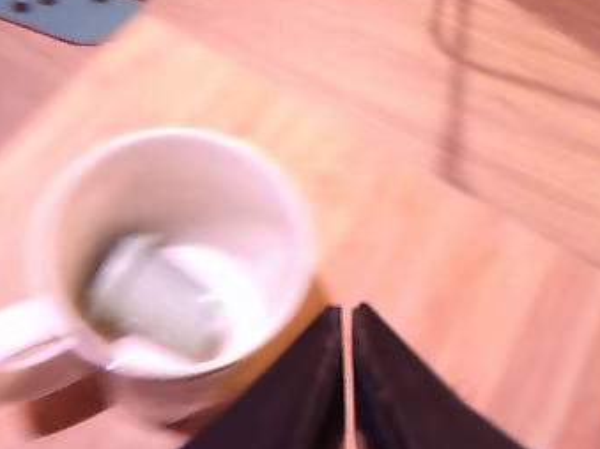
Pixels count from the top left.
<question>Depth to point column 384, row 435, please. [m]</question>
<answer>About 0.09 metres from the camera.</answer>
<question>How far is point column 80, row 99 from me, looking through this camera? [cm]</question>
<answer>Estimated at 35 centimetres.</answer>
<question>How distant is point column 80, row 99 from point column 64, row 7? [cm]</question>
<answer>Estimated: 99 centimetres.</answer>
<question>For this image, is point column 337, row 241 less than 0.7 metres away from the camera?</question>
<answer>Yes</answer>
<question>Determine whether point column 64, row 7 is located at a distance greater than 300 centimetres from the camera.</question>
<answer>No</answer>
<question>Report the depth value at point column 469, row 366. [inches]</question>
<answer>13 inches, roughly.</answer>
